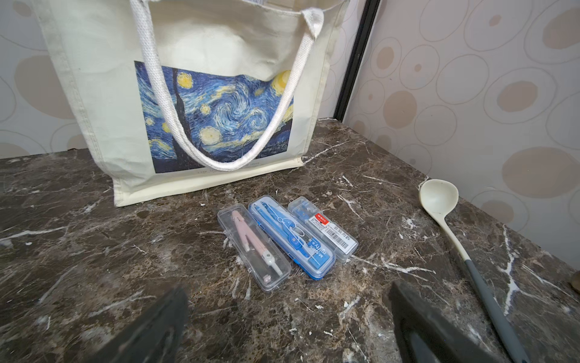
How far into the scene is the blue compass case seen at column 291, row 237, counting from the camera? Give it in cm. 30.6
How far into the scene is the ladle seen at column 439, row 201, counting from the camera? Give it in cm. 41.6
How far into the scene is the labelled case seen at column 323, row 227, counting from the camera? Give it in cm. 32.4
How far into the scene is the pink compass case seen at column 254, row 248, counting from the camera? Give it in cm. 28.1
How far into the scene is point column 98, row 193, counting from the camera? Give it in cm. 32.9
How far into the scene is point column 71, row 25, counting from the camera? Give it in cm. 16.9
